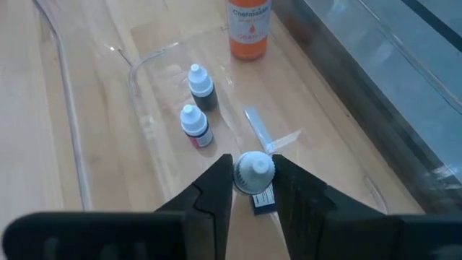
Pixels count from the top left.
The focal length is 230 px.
the white cap at column 199, row 79, width
Measure in cm.
1.6 cm
Check the length of the white cap at column 199, row 79.
(a) 2.4 cm
(b) 1.3 cm
a
